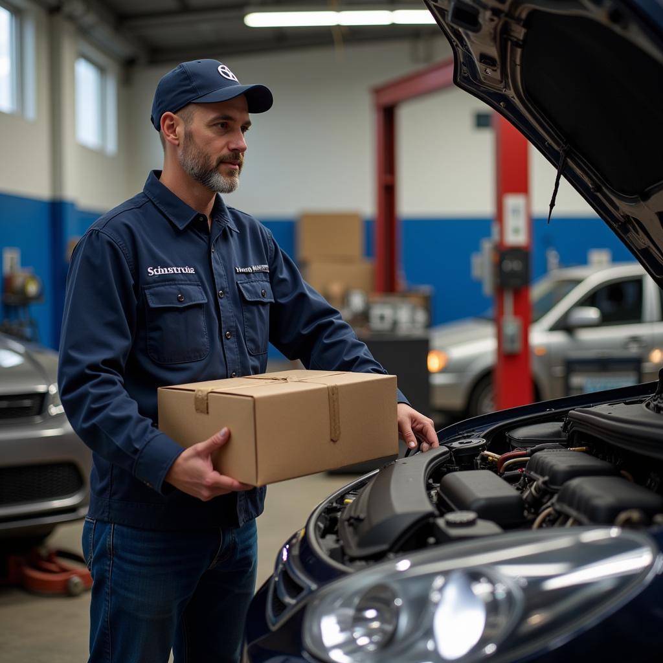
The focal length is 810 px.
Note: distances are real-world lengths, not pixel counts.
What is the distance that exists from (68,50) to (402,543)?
9.37 meters

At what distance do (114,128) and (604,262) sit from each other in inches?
281

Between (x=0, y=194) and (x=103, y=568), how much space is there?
7307 millimetres

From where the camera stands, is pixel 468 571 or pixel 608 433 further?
pixel 608 433

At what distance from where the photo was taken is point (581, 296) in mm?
6512

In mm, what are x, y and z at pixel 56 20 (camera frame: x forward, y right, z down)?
(9242, -3162, -3571)

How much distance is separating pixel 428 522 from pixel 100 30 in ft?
34.0

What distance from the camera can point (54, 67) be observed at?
9250mm

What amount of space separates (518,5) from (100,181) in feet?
34.0

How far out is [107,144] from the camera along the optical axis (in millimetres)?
11633

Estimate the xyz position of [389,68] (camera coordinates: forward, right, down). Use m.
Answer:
(12.41, 0.89, -4.05)

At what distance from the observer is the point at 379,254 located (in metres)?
8.25

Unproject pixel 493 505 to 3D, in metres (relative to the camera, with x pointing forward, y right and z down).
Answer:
(1.47, 0.30, 0.32)

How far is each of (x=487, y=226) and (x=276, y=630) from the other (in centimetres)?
1147

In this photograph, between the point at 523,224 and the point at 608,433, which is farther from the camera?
the point at 523,224

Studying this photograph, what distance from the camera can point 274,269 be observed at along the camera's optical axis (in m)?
2.04

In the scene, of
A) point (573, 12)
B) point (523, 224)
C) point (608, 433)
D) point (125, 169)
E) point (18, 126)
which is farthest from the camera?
point (125, 169)

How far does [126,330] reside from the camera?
1.63m

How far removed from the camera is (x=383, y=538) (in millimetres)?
1374

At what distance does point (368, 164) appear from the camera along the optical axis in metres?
12.3

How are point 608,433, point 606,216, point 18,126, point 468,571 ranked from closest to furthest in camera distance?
point 468,571 → point 608,433 → point 606,216 → point 18,126

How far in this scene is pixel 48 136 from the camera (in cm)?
926
